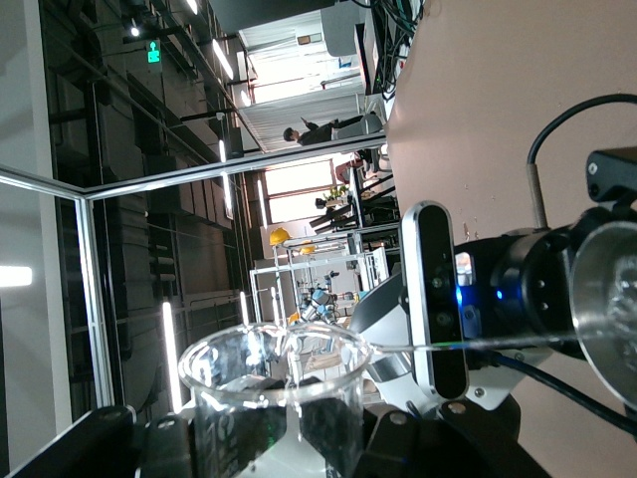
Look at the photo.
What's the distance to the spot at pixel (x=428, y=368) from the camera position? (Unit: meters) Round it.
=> 0.18 m.
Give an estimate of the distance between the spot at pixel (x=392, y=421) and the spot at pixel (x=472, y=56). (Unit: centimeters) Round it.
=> It's about 57 cm.
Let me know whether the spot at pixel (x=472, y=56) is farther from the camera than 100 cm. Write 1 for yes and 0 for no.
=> 0
